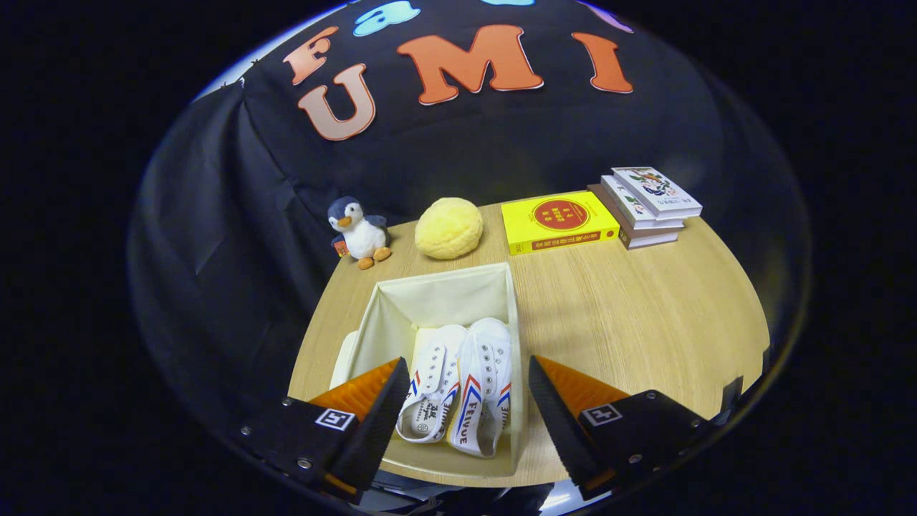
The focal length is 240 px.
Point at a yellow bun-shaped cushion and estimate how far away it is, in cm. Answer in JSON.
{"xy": [449, 227], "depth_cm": 50.5}
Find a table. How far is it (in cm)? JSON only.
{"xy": [630, 315], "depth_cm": 33.7}
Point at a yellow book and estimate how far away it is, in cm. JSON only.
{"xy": [559, 222], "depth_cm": 51.3}
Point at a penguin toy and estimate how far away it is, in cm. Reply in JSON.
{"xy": [358, 232], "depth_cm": 60.2}
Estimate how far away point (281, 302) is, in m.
0.770
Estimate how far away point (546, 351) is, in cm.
34.6
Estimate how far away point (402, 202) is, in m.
0.850
